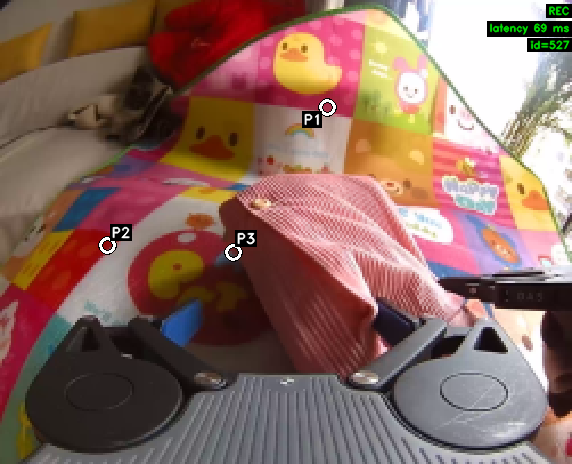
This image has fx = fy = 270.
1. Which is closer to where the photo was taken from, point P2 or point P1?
Point P2.
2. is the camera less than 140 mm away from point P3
No.
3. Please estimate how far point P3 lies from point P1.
Around 352 mm.
